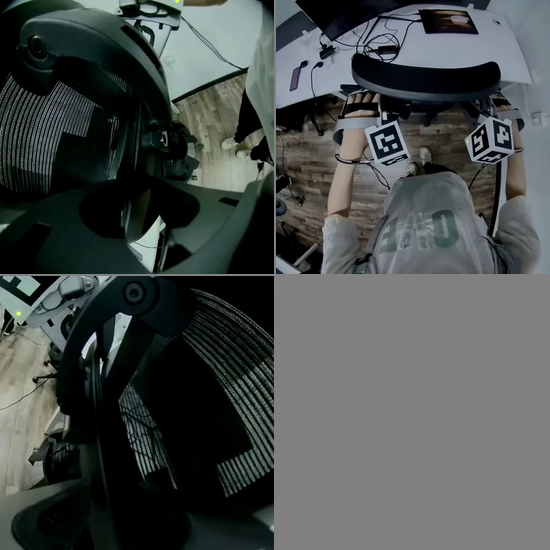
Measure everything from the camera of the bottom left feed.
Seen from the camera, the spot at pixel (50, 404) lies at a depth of 108.9 centimetres.
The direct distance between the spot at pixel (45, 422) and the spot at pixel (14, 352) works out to 96.9 centimetres.
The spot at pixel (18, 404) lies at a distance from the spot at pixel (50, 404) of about 31.6 centimetres.
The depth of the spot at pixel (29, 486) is 61.5 centimetres.
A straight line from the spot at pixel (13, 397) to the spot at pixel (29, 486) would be 77.7 centimetres long.
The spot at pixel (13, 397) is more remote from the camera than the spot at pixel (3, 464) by 25.9 centimetres.
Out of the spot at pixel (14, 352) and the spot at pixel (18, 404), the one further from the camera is the spot at pixel (14, 352).
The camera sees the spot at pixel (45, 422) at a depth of 95.6 centimetres.
